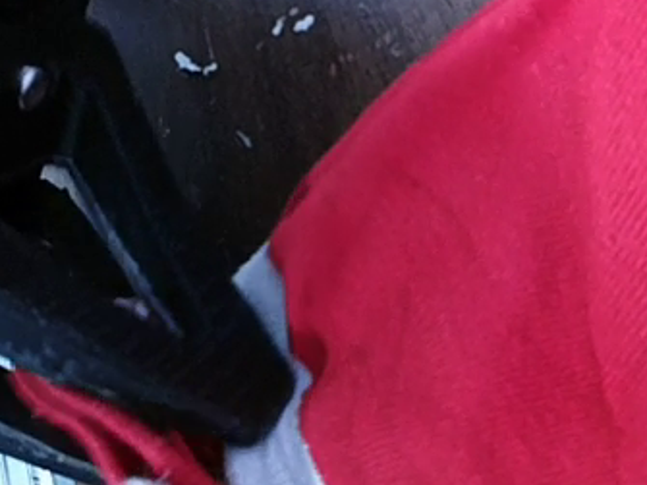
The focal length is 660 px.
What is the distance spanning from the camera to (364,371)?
0.261 feet

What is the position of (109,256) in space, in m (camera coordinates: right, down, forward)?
(-0.037, 0.002, 0.108)

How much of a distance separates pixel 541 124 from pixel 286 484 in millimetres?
54

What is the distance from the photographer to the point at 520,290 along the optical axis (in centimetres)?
7.0

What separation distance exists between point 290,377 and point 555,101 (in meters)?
0.05

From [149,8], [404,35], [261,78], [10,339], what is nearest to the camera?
[10,339]

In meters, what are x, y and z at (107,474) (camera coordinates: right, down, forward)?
(-0.029, 0.032, 0.082)

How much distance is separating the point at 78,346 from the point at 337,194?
3.8cm

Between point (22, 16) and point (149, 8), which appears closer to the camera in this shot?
point (22, 16)

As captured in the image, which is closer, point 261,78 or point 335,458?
point 335,458

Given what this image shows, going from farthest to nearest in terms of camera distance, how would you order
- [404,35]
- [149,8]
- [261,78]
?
[149,8]
[261,78]
[404,35]

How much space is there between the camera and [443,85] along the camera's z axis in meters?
0.08

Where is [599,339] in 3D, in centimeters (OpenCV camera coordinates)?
(2.8, 1.0, 6.3)

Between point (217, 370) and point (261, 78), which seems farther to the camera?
point (261, 78)

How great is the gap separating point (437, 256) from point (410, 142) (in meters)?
0.01

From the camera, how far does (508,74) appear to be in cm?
7.3

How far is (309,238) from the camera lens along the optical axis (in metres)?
0.09

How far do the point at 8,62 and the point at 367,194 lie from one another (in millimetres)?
59

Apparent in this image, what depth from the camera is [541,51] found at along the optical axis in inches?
2.78

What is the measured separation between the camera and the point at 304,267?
8.8cm

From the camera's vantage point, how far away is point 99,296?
0.08 metres

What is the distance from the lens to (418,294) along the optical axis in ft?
0.25

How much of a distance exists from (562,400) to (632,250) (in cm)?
1.7
